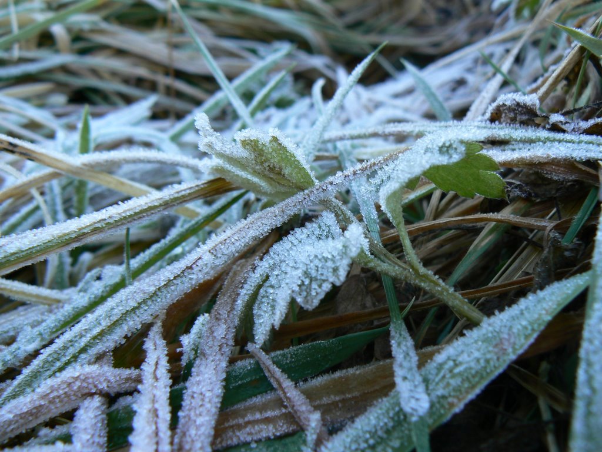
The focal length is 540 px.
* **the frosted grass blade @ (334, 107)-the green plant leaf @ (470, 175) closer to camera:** green plant leaf
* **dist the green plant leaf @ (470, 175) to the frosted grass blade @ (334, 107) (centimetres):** 4.5
